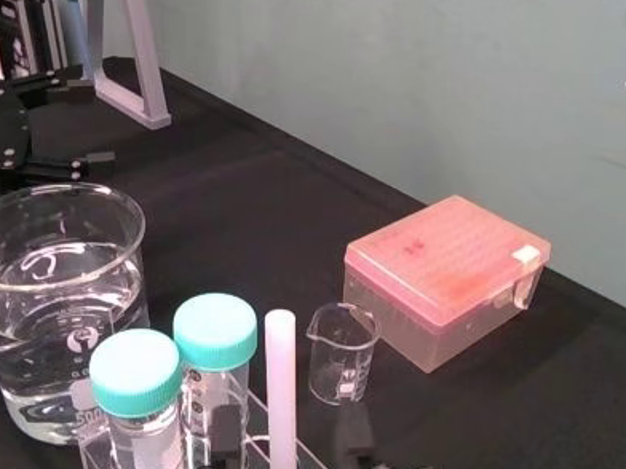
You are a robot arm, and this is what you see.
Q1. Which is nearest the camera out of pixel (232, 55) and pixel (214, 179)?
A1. pixel (214, 179)

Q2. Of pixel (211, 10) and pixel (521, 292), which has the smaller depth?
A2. pixel (521, 292)

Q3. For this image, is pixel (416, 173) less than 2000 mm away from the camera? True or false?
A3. True.

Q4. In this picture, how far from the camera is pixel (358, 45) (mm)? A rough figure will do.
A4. 922

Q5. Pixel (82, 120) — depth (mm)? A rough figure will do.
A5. 683

